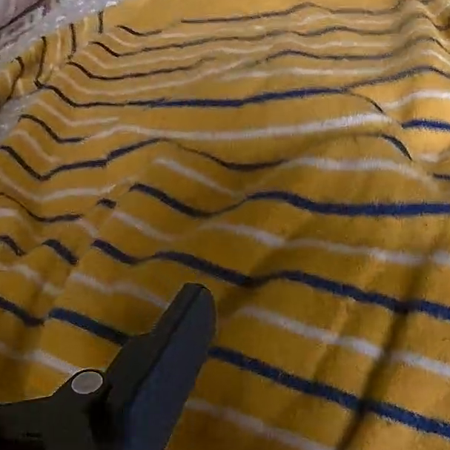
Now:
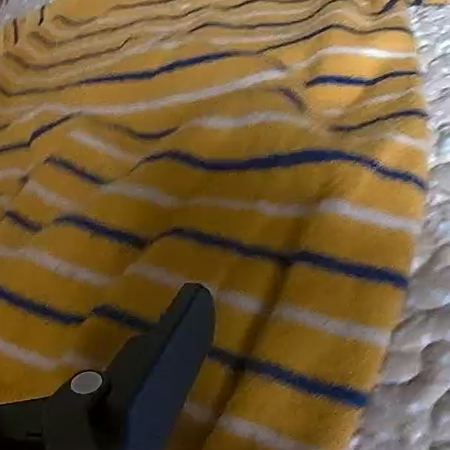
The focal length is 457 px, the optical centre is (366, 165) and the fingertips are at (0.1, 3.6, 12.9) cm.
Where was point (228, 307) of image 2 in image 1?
[347, 351]
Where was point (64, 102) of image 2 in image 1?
[143, 123]
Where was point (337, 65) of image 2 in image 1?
[431, 109]
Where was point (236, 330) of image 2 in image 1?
[356, 373]
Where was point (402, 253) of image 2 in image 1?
out of view
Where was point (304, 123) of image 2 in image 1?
[415, 173]
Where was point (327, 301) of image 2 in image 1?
[443, 348]
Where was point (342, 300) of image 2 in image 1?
out of view
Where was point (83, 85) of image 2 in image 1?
[162, 107]
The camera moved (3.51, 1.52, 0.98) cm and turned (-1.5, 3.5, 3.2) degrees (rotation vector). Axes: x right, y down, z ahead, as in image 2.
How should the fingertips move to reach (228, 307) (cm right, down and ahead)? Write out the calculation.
In image 1: (347, 351)
Lens distortion: too large to triangulate
Estimated depth ≈ 14.7 cm
Right of the camera ≈ -4.7 cm
Down from the camera ≈ 4.9 cm
Offset = (right, down, depth) - fingertips = (-4.7, 4.9, 14.7) - (0.1, 3.6, 12.9) = (-4.8, 1.3, 1.8) cm
Between the fingers? maybe
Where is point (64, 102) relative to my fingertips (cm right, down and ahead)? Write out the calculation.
In image 1: (143, 123)
Lens distortion: too large to triangulate
Estimated depth ≈ 25.1 cm
Right of the camera ≈ -19.9 cm
Down from the camera ≈ -4.1 cm
Offset = (right, down, depth) - fingertips = (-19.9, -4.1, 25.1) - (0.1, 3.6, 12.9) = (-20.0, -7.7, 12.2) cm
Between the fingers? no
